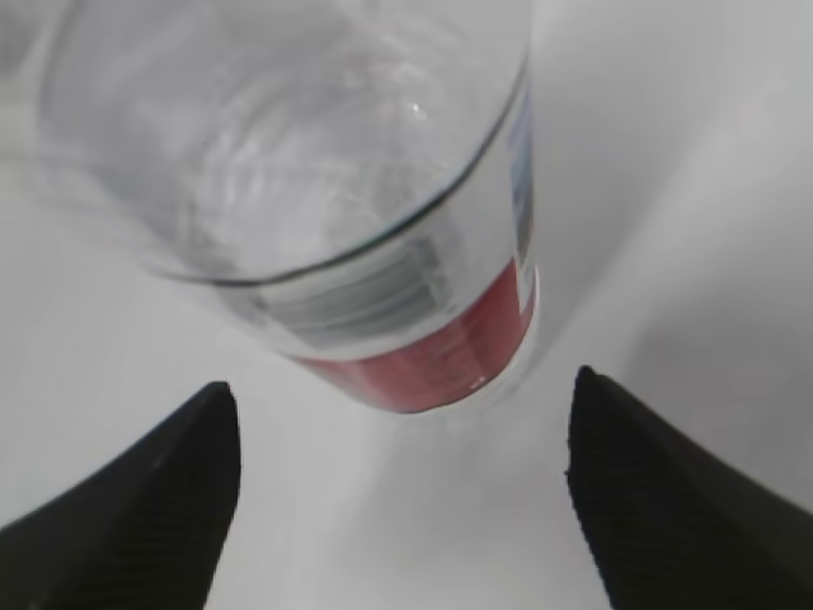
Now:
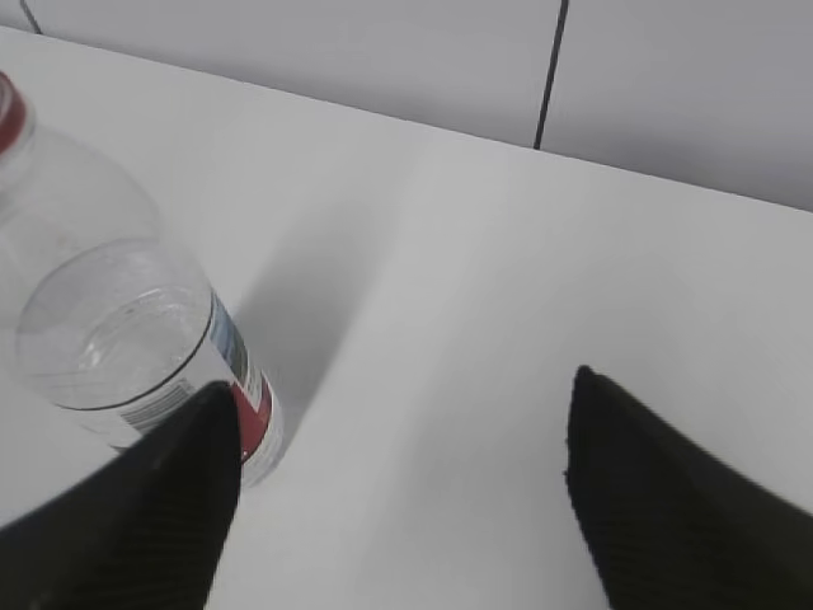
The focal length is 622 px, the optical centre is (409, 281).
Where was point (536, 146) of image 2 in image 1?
out of view
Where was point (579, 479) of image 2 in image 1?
on the gripper
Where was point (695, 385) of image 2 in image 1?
out of view
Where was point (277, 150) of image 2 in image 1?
out of view
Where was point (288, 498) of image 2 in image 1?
[528, 450]
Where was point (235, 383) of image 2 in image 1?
[511, 263]
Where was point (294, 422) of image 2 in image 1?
[551, 327]
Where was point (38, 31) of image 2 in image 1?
out of view
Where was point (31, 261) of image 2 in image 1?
out of view
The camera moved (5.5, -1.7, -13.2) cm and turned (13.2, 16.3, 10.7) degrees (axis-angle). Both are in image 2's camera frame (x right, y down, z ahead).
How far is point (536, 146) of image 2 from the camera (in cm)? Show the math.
Match in image 1: out of view, so can't triangulate
Depth ≈ 44.8 cm
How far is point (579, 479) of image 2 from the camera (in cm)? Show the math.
Match in image 1: it moves with the camera, so can't triangulate
Depth ≈ 11.6 cm
